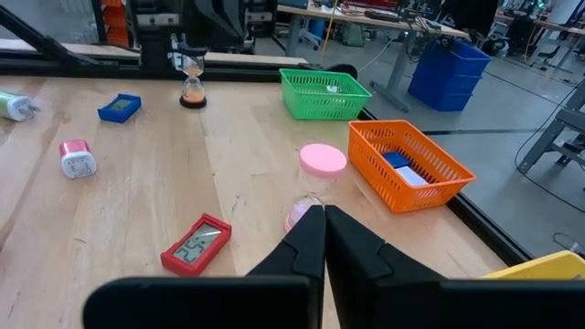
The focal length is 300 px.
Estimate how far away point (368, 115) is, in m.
0.565
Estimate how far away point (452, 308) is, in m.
0.036
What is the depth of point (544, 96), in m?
3.831
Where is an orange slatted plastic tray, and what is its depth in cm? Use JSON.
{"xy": [378, 137], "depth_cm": 46.8}
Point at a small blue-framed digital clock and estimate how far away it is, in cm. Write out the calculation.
Position in the image: (124, 105)
Edges: (104, 120), (137, 96)
Size in the image = √((137 − 104)² + (120 − 96)²) = 41 px
Physical size ≈ 6.4 cm
Distance = focal length × physical size ÷ size in the image = 300 × 6.4 ÷ 41 = 46.8 cm
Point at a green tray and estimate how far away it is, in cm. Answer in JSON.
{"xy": [313, 104], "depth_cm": 51.2}
